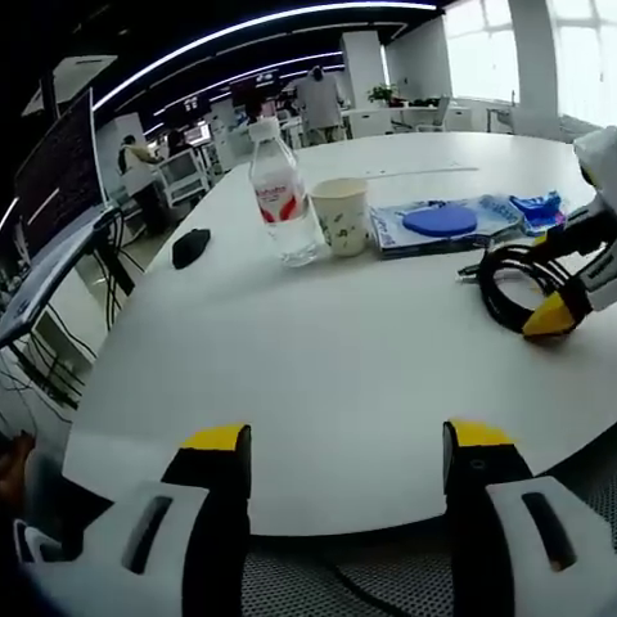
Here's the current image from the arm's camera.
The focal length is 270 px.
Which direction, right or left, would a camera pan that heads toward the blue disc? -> Right.
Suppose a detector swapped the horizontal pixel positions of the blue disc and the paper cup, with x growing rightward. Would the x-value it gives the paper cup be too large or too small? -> Too large.
